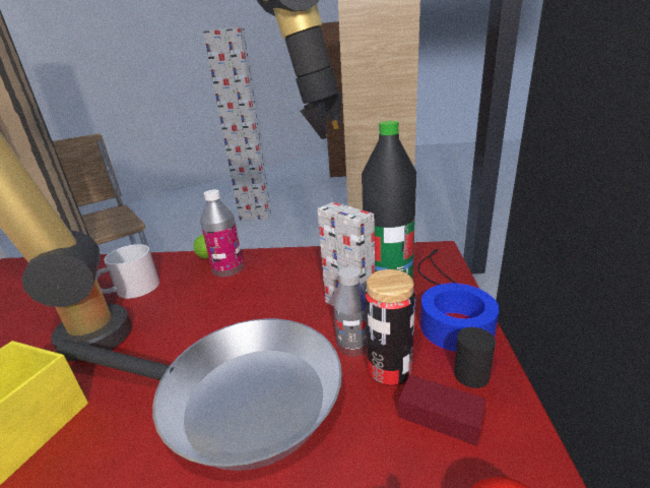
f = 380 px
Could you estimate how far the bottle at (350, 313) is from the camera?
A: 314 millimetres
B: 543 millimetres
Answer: B
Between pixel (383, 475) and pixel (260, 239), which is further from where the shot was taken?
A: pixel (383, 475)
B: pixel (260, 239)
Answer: B
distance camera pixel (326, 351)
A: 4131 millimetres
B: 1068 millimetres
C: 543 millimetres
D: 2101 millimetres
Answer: C
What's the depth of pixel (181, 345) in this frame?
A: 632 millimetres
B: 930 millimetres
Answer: A
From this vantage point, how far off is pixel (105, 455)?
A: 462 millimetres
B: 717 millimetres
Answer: A
